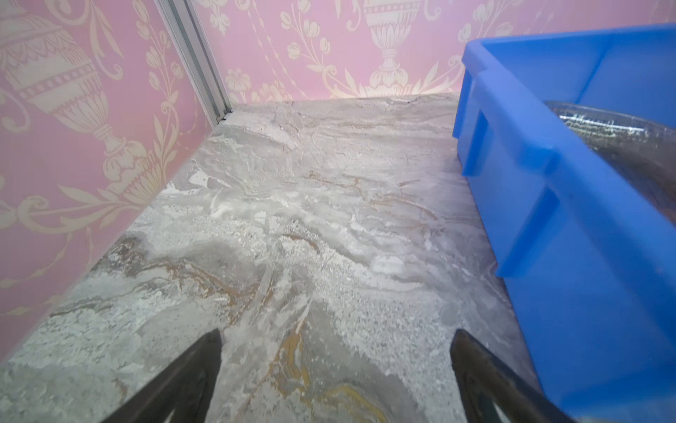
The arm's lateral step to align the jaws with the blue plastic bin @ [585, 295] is 9.5 centimeters right.
